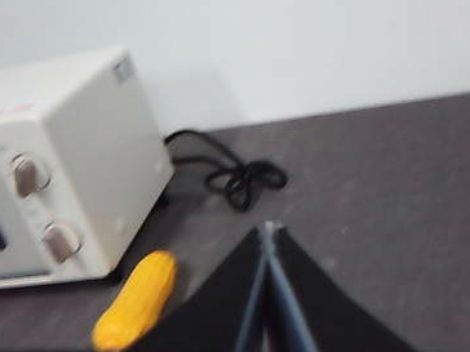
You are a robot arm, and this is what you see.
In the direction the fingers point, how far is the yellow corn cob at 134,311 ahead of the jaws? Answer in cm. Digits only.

29.0

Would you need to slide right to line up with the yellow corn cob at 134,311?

no

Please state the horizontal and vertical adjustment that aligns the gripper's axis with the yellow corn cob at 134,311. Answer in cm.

left: 11.6; down: 25.2

